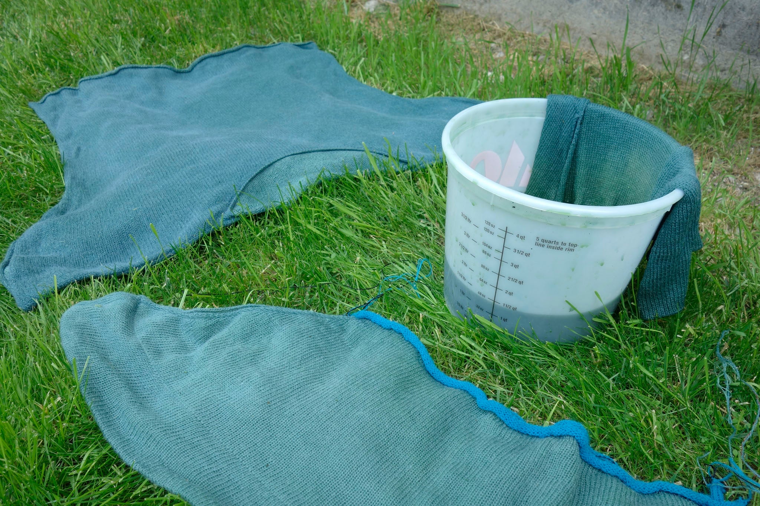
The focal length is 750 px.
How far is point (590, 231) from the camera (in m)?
0.655
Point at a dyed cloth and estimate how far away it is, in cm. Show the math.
Pixel: (623, 178)
Opposite edges: (553, 95), (687, 287)
Size in pixels = √((687 − 553)² + (287 − 95)²) = 234 px
Actual size ≈ 24.5 cm
Depth = focal length × actual size ÷ size in pixels = 750 × 24.5 ÷ 234 = 78.5 cm
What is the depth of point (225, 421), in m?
0.667
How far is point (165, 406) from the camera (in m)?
0.686
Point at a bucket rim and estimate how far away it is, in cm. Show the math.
Pixel: (536, 200)
Opposite edges: (443, 129), (667, 209)
Size in pixels = √((667 − 443)² + (209 − 129)²) = 238 px
Actual size ≈ 20.6 cm
Depth = focal length × actual size ÷ size in pixels = 750 × 20.6 ÷ 238 = 64.9 cm
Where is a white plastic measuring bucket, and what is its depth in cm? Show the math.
Pixel: (529, 231)
Opposite edges: (451, 119), (590, 321)
Size in pixels = √((590 − 451)² + (321 − 119)²) = 245 px
Actual size ≈ 23.3 cm
Depth = focal length × actual size ÷ size in pixels = 750 × 23.3 ÷ 245 = 71.3 cm
